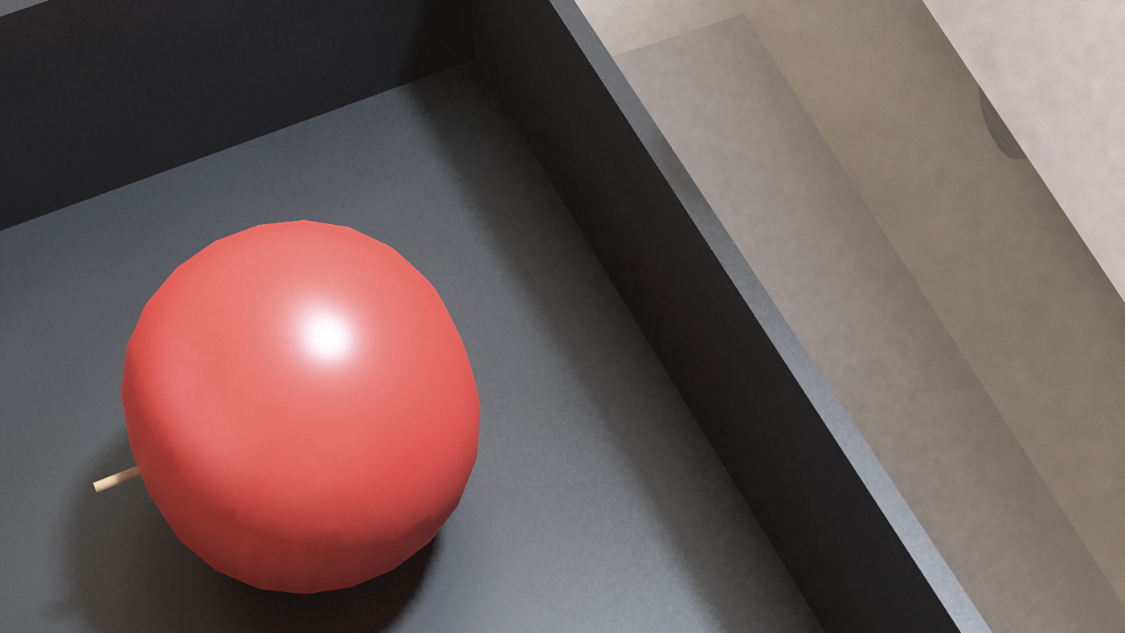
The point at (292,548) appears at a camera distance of 0.44 m.
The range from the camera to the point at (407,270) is 0.46 m.
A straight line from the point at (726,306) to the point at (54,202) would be 0.20 m long.
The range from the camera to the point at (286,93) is 0.56 m.
